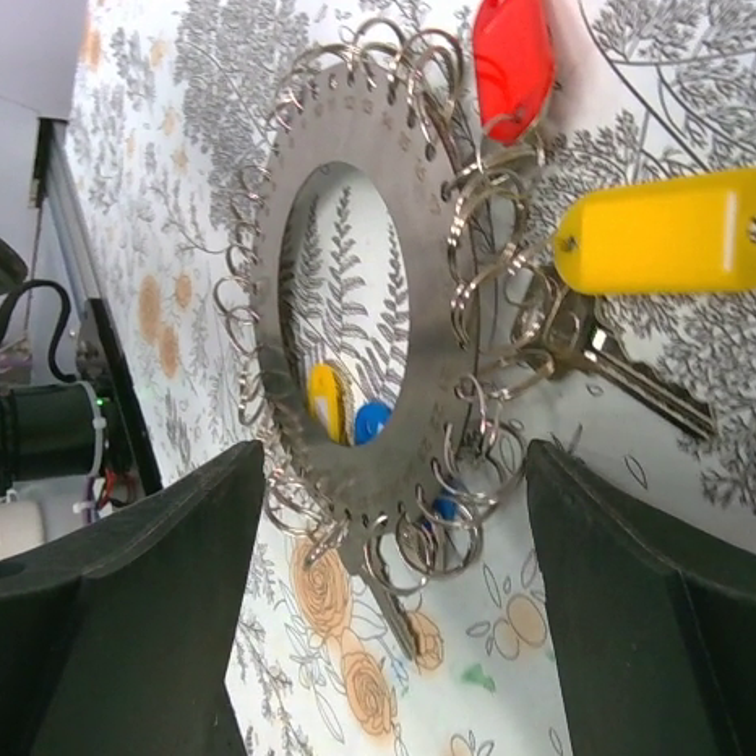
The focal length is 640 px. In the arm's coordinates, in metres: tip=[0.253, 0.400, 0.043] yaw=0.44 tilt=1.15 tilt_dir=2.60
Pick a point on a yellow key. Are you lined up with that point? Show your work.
Yellow key: at (667, 236)
Spot straight below the gripper: (474, 447)
Error right in the picture ≈ 0.057 m
Error up in the picture ≈ 0.045 m
Picture right, in the arm's axes = (cos(yaw), sin(yaw)) = (cos(0.44), sin(0.44)) = (0.905, 0.426)
Picture up, in the arm's axes = (-sin(yaw), cos(yaw)) = (-0.426, 0.905)
Move = error right × picture right + error up × picture up = 0.057 × (0.905, 0.426) + 0.045 × (-0.426, 0.905) = (0.032, 0.065) m
Target = tip + move = (0.253, 0.400) + (0.032, 0.065) = (0.285, 0.465) m
Distance to move = √(0.032² + 0.065²) = 0.072 m
Lined up (within 0.02 m)? 0.072 ≥ 0.02, so no
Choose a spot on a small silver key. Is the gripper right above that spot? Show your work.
Small silver key: at (573, 335)
Spot straight below the gripper: (474, 447)
Error right in the picture ≈ 0.030 m
Error up in the picture ≈ 0.028 m
Picture right, in the arm's axes = (cos(yaw), sin(yaw)) = (cos(0.44), sin(0.44)) = (0.905, 0.426)
Picture up, in the arm's axes = (-sin(yaw), cos(yaw)) = (-0.426, 0.905)
Move = error right × picture right + error up × picture up = 0.030 × (0.905, 0.426) + 0.028 × (-0.426, 0.905) = (0.015, 0.038) m
Target = tip + move = (0.253, 0.400) + (0.015, 0.038) = (0.268, 0.438) m
Distance to move = √(0.015² + 0.038²) = 0.041 m
Lined up (within 0.02 m)? 0.041 ≥ 0.02, so no
